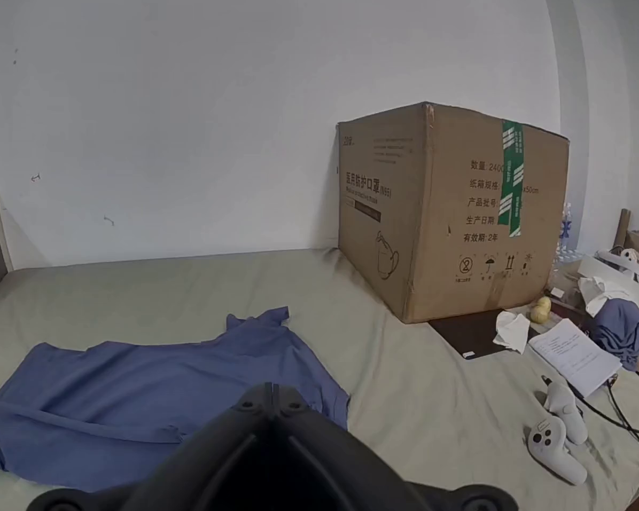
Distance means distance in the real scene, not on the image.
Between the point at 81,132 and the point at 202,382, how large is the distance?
1.058 m

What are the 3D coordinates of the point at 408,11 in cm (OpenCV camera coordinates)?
(42.8, -102.6, 100.1)

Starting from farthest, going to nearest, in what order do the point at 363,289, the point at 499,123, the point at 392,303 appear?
the point at 363,289 → the point at 392,303 → the point at 499,123

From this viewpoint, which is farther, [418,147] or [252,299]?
[252,299]

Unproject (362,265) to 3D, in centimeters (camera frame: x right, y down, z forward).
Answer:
(14.0, 3.2, 98.6)

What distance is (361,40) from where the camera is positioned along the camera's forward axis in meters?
1.011

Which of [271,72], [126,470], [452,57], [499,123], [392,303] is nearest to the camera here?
[126,470]

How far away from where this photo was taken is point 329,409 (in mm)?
425

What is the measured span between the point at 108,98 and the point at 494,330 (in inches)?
56.51

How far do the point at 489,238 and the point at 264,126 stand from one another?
2.737 ft

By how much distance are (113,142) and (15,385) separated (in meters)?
0.909

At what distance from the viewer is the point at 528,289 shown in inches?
30.67

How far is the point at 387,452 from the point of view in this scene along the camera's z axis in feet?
1.196

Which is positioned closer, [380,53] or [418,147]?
[418,147]

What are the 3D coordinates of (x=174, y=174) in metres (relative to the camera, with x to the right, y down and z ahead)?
(-0.528, -0.307, 1.013)

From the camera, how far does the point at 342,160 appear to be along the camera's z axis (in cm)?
111.8

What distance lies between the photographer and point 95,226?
3.219 ft

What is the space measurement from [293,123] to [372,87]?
14.12 inches

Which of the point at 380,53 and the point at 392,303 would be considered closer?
the point at 392,303

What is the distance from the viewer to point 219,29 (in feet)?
2.865

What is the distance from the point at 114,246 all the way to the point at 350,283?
0.924m

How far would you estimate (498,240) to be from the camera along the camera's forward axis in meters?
0.684

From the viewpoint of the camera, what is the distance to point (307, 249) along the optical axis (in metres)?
1.202
